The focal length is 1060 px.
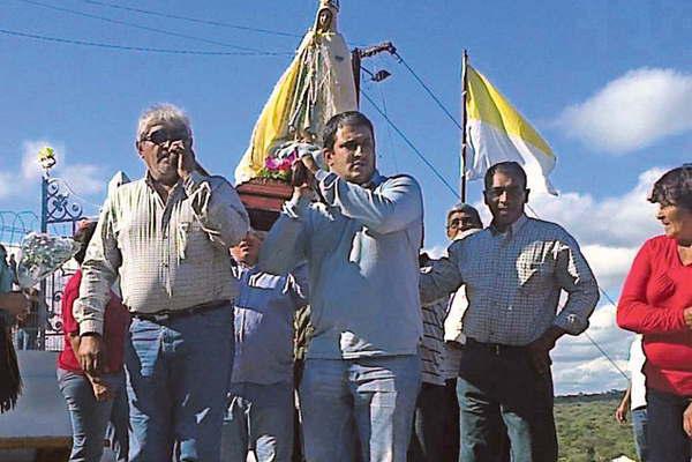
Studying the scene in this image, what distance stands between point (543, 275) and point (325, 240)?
98 centimetres

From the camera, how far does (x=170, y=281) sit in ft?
12.2

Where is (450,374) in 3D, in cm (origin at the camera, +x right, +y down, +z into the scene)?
(53, 72, 535)

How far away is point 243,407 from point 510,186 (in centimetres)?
164

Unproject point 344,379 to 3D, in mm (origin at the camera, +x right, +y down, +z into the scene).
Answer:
(-6, 515, 3693)

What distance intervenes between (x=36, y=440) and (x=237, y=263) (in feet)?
5.37

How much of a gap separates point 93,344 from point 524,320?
169 centimetres

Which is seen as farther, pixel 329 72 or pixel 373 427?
pixel 329 72

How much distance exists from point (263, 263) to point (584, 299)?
1278mm

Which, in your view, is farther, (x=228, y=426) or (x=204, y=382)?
(x=228, y=426)

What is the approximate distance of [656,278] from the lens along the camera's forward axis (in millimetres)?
4125

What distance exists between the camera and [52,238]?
16.9 ft

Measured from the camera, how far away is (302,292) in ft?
16.8

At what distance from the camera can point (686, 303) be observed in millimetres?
4023

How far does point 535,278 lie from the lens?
169 inches

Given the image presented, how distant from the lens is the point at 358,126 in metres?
3.83

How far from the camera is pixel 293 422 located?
17.2 feet

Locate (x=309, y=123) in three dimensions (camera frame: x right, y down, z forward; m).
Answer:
(-0.34, -1.01, 10.00)

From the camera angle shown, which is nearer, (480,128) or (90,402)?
(90,402)

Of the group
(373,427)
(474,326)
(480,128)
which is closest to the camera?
(373,427)

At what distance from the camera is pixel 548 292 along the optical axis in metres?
4.32

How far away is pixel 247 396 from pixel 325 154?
5.05 ft

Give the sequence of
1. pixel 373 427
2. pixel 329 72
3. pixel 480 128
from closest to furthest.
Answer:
pixel 373 427 → pixel 329 72 → pixel 480 128
